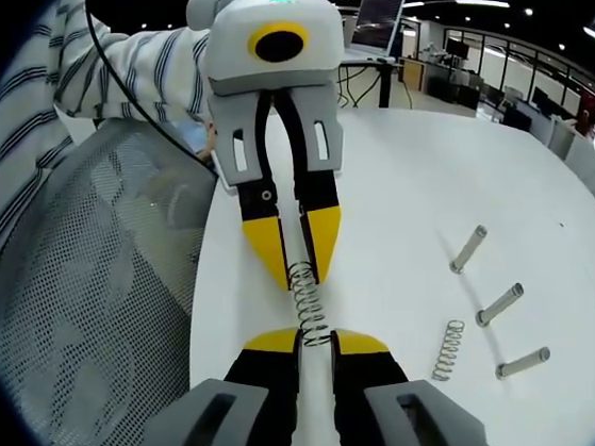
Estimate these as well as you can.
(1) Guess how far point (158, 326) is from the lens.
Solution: About 0.175 meters from the camera.
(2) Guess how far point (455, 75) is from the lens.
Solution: About 3.077 meters from the camera.
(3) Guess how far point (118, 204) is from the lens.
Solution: About 0.183 meters from the camera.
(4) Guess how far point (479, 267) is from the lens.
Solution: About 0.180 meters from the camera.
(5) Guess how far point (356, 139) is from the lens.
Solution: About 0.386 meters from the camera.
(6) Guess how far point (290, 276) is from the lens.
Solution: About 0.138 meters from the camera.
